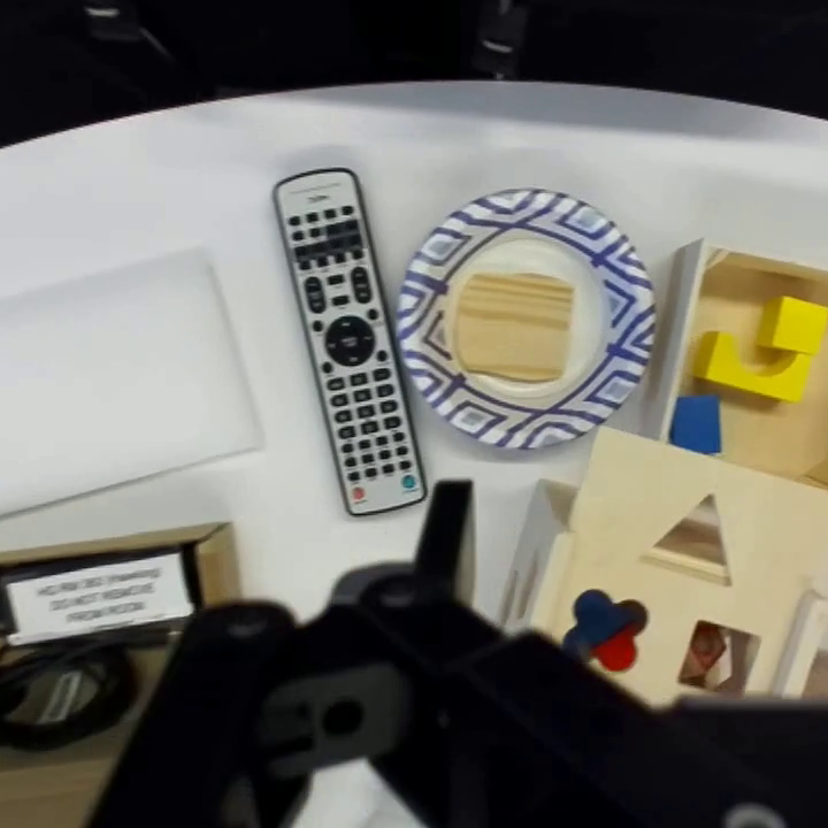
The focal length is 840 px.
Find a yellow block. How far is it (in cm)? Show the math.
Location: (791, 326)
Edge pixels: (761, 317), (823, 333)
Apparent span = sqrt((823 - 761)^2 + (333 - 317)^2) = 64 px
Real span ≈ 3.8 cm
Distance = focal length * real span / apparent span = 840 * 3.8 / 64 = 49.9 cm
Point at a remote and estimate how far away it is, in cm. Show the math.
Location: (321, 205)
Edge pixels: (311, 171), (389, 510)
Apparent span = sqrt((389 - 311)^2 + (510 - 171)^2) = 348 px
Real span ≈ 20.5 cm
Distance = focal length * real span / apparent span = 840 * 20.5 / 348 = 49.5 cm
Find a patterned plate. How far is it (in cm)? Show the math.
Location: (530, 231)
Edge pixels: (432, 406), (620, 232)
Apparent span = sqrt((620 - 432)^2 + (406 - 232)^2) = 256 px
Real span ≈ 14.8 cm
Distance = focal length * real span / apparent span = 840 * 14.8 / 256 = 48.6 cm
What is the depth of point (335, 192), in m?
0.49
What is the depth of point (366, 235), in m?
0.50
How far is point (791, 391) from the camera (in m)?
0.51
